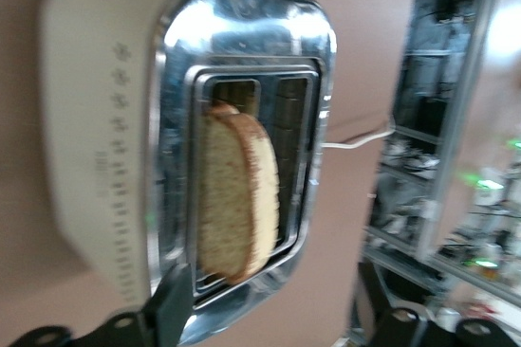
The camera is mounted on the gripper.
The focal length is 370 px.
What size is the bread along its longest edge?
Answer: 4.0 inches
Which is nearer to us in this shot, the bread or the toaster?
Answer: The bread
